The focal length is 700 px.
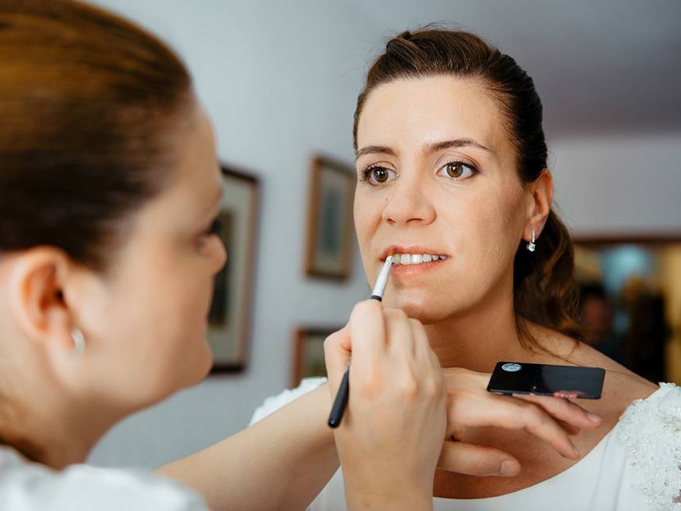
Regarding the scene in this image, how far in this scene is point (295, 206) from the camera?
8.57ft

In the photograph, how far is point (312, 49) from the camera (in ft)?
8.94

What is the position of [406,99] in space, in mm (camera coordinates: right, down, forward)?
(109, -257, 1150)

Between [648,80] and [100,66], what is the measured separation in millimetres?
3942

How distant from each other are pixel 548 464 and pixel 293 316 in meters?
1.60

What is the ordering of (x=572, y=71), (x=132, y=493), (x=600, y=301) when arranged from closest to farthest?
(x=132, y=493) < (x=572, y=71) < (x=600, y=301)

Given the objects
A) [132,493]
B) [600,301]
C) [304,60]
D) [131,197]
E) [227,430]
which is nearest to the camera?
[132,493]

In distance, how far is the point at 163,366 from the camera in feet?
1.97

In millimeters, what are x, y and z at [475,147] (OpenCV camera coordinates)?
(216, -173, 1117)

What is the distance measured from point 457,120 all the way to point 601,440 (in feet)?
1.79

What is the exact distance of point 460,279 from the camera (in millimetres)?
1092

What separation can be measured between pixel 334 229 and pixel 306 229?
21 centimetres

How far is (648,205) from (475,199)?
4.40 m

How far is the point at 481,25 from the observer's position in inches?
126

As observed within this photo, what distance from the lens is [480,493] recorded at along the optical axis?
3.54 ft

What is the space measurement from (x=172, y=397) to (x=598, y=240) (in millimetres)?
3975

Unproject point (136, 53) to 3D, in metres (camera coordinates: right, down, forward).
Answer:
(-0.16, -0.16, 0.56)

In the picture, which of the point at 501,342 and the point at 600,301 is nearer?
the point at 501,342

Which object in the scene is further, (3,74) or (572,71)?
(572,71)

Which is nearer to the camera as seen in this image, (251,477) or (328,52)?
(251,477)

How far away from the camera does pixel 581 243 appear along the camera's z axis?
533 cm

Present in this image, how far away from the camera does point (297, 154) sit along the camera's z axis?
2.63m

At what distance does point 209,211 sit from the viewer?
0.62 m
